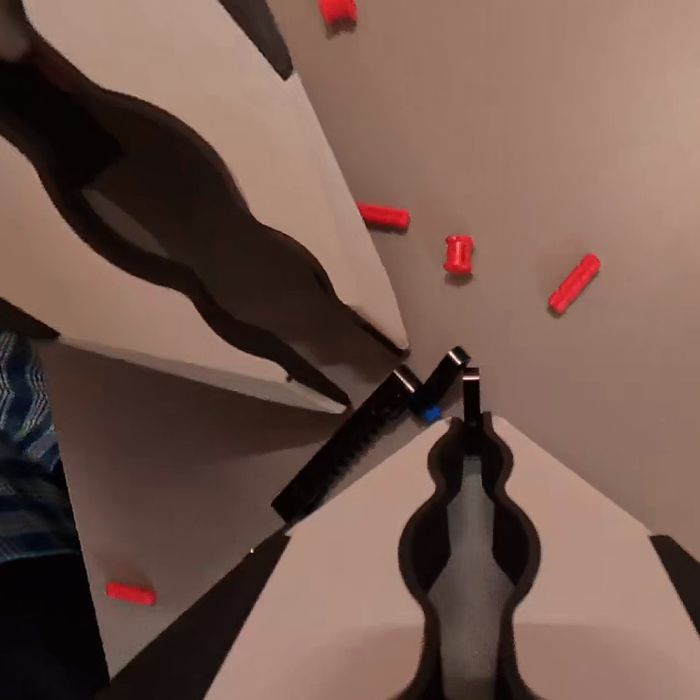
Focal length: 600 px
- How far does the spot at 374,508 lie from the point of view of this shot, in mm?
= 98
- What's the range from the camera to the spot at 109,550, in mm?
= 200
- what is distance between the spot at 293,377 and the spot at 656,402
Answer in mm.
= 89
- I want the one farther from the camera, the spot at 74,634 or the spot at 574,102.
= spot at 74,634
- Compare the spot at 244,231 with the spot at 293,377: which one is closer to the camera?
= spot at 293,377
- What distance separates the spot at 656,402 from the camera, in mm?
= 136
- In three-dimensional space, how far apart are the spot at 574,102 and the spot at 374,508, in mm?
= 116
